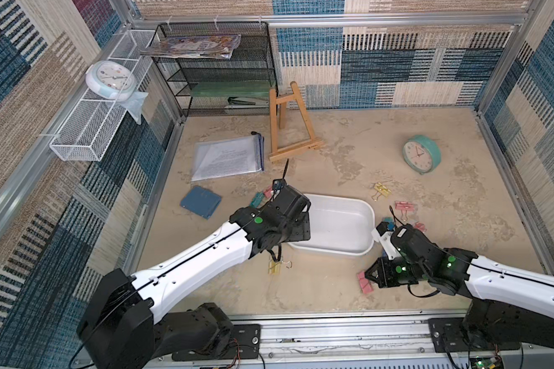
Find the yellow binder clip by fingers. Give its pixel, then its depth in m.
(384, 191), 0.983 m
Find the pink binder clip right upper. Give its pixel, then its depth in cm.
(405, 207), 93.4 cm
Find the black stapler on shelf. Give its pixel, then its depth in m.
(232, 100), 1.126 m
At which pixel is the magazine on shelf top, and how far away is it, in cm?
(195, 46), 87.9 cm
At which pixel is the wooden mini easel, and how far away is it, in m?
(276, 152), 1.046 m
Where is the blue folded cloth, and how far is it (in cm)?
(201, 202), 97.2 cm
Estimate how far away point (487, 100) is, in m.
1.22
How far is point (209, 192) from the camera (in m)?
1.00
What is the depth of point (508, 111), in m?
1.10
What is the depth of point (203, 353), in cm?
62.5
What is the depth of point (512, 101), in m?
1.08
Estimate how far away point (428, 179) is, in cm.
102.3
